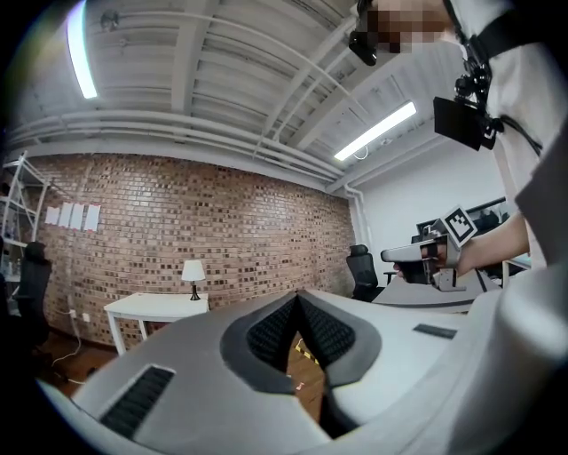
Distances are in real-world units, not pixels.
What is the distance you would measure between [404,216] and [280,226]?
2220 millimetres

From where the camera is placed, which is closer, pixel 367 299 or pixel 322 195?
pixel 367 299

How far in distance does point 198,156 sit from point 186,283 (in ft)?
5.057

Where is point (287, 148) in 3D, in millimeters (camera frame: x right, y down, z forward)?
(-55, -1037, 1679)

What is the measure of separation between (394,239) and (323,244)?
1375 millimetres

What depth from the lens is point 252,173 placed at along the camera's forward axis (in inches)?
73.61

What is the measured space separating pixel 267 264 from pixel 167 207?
137.6cm

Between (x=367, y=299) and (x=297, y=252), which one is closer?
(x=367, y=299)

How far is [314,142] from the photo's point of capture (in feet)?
6.727

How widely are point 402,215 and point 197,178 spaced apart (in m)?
3.282

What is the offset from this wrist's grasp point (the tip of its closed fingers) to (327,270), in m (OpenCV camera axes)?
(0.618, 0.746, 2.110)

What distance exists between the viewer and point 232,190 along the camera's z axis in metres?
1.640

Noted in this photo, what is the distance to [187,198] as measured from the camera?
130.4 cm

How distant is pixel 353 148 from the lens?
1.492 m

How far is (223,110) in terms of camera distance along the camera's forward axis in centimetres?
130.5

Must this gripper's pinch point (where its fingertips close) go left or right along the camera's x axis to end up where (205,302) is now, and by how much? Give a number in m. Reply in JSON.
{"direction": "left", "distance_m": 0.737}

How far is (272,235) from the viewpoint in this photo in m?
1.815

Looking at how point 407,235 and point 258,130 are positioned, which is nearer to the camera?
point 258,130

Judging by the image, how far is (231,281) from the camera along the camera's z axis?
138.1cm

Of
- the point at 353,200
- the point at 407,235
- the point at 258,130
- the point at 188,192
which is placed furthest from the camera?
the point at 353,200

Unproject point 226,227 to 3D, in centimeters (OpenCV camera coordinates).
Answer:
(-76.8, 3.7, 150.3)

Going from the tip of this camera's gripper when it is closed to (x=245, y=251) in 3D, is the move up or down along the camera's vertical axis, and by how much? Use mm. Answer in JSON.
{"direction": "down", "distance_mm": 278}

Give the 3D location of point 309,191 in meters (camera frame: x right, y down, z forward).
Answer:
(0.340, -0.622, 2.439)

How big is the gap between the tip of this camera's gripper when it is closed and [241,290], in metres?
1.601

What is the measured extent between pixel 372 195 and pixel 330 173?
1.044 metres

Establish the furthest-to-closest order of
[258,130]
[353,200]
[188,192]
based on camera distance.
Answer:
[353,200], [258,130], [188,192]

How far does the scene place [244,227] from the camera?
1626 millimetres
